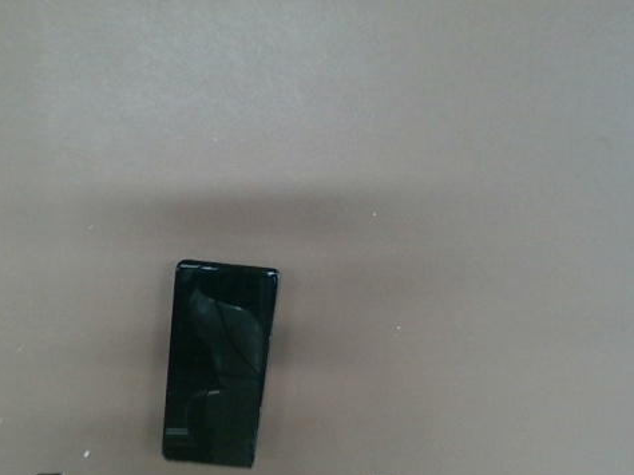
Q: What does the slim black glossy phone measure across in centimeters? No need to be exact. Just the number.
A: 7
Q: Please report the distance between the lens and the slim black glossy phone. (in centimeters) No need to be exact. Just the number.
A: 36
